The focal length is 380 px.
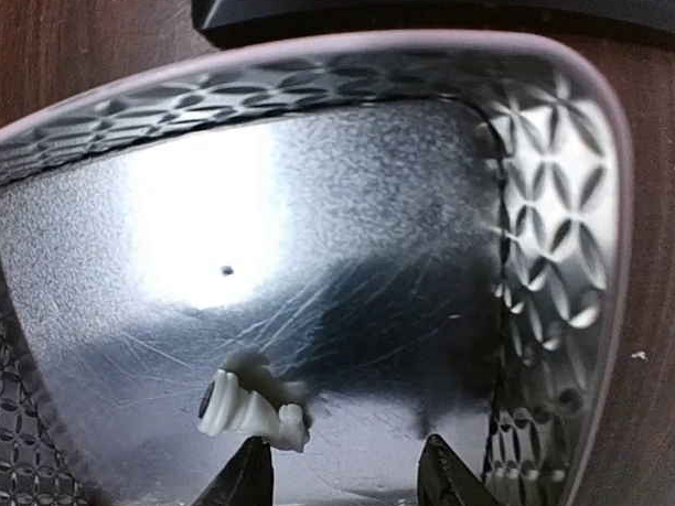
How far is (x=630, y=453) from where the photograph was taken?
10.3 centimetres

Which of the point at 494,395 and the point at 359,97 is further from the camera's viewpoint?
the point at 494,395

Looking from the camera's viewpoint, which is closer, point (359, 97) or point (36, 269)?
point (359, 97)

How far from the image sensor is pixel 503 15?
0.066m

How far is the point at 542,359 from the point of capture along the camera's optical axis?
0.064 metres

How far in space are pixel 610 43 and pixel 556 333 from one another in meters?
0.080

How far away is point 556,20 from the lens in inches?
2.56

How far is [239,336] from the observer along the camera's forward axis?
3.71 inches

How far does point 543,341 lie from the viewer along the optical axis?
63 millimetres

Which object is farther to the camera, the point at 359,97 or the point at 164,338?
the point at 164,338

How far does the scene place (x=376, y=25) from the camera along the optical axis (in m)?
0.074

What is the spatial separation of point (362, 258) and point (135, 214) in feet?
0.196

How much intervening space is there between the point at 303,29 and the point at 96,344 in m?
0.107

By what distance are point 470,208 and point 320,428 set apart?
0.073m

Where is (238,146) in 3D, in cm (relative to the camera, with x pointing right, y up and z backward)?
(-2.3, 2.5, -8.3)

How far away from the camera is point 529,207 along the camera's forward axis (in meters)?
0.065

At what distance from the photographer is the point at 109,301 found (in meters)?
0.094

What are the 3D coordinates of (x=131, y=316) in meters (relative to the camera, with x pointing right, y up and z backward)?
(-0.059, -0.018, -0.095)

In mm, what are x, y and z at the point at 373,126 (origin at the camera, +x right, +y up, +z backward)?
(8, 28, -80)

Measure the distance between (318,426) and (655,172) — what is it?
0.123m

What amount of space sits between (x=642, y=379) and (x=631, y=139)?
0.265 feet
